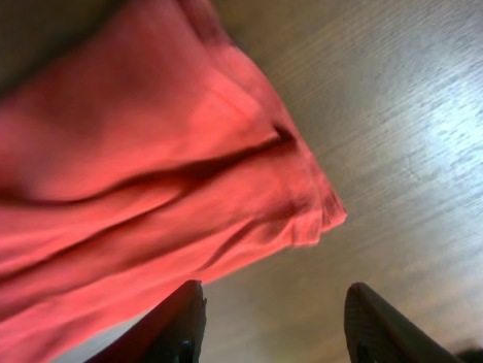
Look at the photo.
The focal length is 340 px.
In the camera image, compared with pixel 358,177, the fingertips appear lower.
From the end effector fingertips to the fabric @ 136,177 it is 4.4 inches.
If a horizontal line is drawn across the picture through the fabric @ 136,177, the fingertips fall below it.
